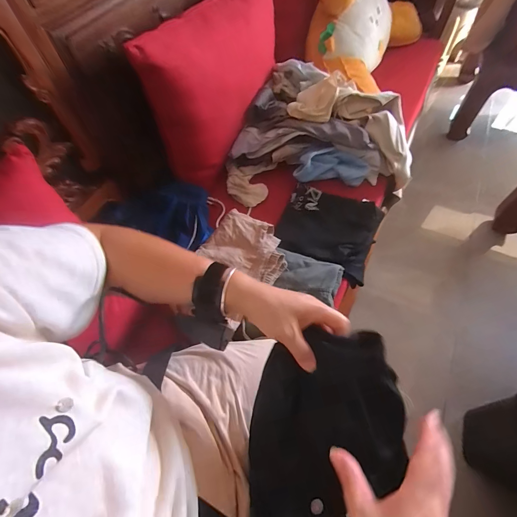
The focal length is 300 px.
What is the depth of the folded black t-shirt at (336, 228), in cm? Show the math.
Edge pixels: (279, 219), (370, 246)
Real size ≈ 22.7 cm
Size in the image = sqrt((370 - 279)^2 + (246 - 219)^2) = 95 px
Depth = focal length * real size / size in the image = 300 * 22.7 / 95 = 71.7 cm
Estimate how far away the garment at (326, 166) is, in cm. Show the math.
Edge pixels: (298, 163), (368, 168)
Real size ≈ 18.2 cm
Size in the image = sqrt((368 - 298)^2 + (168 - 163)^2) = 70 px
Depth = focal length * real size / size in the image = 300 * 18.2 / 70 = 78.0 cm
